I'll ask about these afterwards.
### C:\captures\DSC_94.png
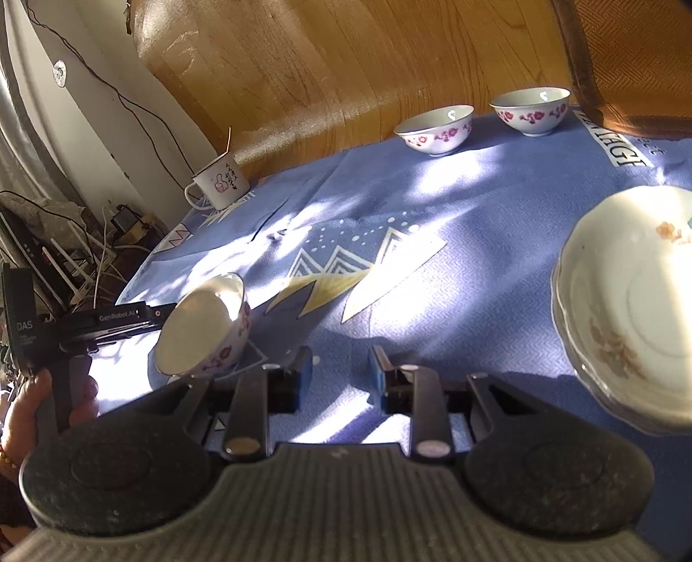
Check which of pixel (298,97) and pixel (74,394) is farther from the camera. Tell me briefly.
pixel (298,97)
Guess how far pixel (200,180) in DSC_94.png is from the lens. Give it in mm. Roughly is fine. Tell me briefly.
It's roughly 531 mm from the lens.
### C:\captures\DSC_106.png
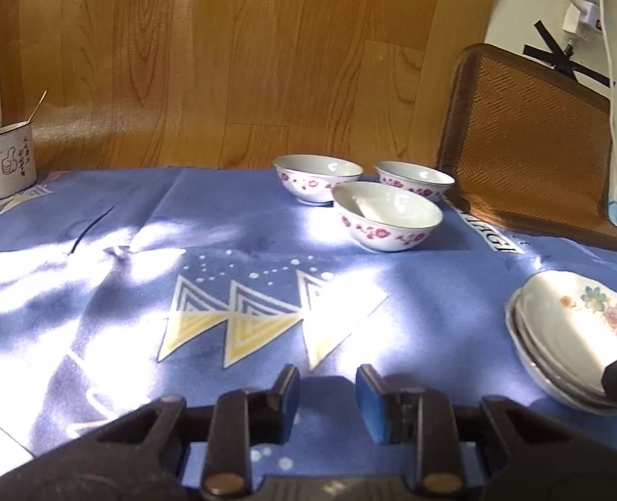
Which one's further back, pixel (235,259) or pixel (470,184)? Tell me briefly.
I think pixel (470,184).
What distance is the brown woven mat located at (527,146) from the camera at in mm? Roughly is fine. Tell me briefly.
That's 493 mm.
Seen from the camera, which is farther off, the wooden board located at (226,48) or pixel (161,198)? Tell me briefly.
The wooden board located at (226,48).
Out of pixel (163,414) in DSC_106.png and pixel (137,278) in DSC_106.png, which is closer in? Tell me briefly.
That would be pixel (163,414) in DSC_106.png.
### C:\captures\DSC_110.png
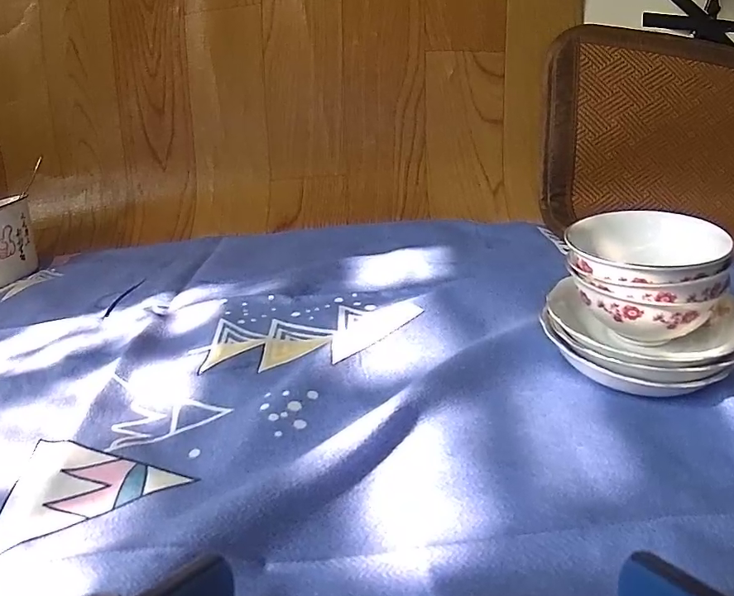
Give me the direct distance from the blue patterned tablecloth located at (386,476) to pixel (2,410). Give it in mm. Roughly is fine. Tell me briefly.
approx 253 mm
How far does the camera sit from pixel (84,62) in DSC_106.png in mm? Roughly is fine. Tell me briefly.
419 mm.
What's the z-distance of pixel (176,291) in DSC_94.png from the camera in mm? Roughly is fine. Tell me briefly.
Close to 384 mm.
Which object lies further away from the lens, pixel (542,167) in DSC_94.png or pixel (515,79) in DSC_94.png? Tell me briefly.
Pixel (515,79) in DSC_94.png is deeper.
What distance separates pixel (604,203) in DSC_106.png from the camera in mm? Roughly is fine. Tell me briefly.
About 534 mm.
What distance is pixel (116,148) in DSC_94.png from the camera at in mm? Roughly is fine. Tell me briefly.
Roughly 594 mm.
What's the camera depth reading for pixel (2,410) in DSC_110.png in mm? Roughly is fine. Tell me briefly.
Roughly 337 mm.
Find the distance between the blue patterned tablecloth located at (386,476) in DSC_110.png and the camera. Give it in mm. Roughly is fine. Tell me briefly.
259 mm, roughly.
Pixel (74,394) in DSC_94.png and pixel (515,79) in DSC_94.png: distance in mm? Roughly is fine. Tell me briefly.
Somewhere around 607 mm.
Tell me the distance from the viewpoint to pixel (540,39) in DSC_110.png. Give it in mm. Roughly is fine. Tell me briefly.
Depth: 643 mm.
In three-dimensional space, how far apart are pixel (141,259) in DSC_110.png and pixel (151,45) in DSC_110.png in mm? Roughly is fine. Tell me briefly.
About 258 mm, straight-line.
